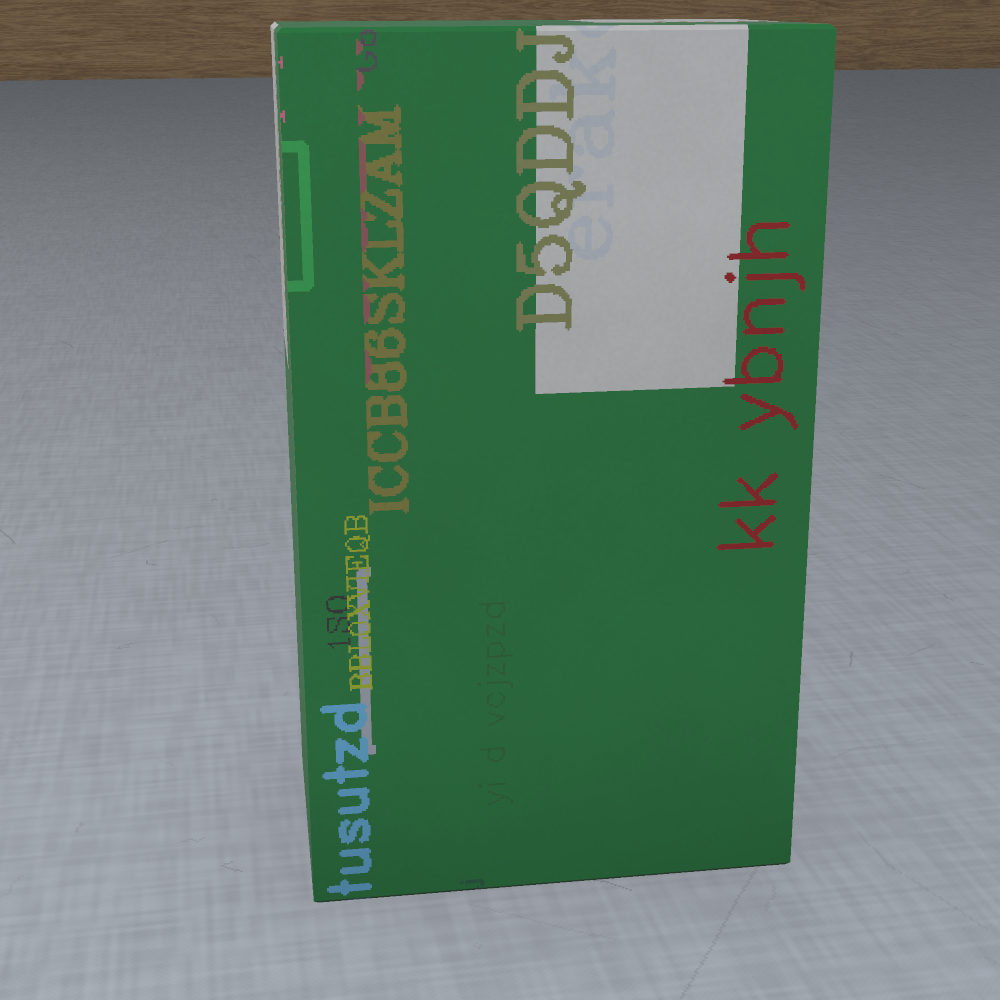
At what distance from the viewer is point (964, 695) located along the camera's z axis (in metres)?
0.393

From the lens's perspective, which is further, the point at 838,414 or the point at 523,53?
the point at 838,414

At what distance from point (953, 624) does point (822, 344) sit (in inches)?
14.42

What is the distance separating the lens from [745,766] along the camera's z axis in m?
0.309

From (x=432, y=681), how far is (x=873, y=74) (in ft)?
10.777

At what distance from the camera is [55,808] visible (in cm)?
34.0

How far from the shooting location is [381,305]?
0.894ft

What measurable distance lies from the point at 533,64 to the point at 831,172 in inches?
52.27

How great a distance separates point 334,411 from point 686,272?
65 millimetres

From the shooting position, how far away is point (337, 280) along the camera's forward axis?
270 mm

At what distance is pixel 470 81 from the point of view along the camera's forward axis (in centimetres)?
26.4

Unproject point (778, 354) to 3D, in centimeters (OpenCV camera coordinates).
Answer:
(4.9, -2.5, 28.6)

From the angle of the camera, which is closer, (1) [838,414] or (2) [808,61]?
(2) [808,61]

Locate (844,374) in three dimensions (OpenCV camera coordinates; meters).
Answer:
(0.153, -0.056, 0.724)

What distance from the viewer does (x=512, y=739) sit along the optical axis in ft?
0.984

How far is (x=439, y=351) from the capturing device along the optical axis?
0.276 metres

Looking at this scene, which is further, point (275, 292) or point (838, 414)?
point (275, 292)
